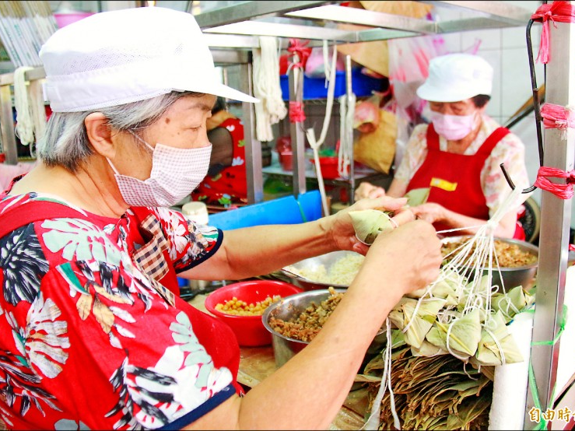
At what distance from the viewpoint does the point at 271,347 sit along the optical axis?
6.31ft

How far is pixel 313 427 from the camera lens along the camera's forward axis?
3.49ft

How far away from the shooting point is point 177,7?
6.87 m

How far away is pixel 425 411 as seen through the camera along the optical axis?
1454 millimetres

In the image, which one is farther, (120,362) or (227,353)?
(227,353)

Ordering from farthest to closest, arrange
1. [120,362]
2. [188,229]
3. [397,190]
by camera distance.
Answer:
[397,190] → [188,229] → [120,362]

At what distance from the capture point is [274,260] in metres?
1.98

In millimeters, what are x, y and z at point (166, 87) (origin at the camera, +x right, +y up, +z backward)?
(-287, 303, -1211)

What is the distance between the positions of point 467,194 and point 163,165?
2444 mm

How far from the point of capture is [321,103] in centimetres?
473

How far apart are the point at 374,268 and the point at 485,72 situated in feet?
8.50

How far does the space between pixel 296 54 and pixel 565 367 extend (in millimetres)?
2180

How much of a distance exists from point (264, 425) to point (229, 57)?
7.32ft

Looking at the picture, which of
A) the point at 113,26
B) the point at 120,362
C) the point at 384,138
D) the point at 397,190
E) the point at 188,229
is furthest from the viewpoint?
the point at 384,138

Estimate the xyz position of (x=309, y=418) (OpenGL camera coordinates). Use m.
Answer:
(0.04, -0.42, -1.05)

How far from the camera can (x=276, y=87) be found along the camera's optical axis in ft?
9.61

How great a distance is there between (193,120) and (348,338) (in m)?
0.67

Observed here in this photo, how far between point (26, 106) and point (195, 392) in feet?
10.4

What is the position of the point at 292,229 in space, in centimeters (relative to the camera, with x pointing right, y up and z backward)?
(2, -6, -196)

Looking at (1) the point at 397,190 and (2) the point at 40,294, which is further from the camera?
(1) the point at 397,190

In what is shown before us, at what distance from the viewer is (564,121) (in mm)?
1287

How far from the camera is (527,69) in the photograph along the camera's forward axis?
14.7 feet

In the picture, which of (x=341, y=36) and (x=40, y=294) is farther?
(x=341, y=36)
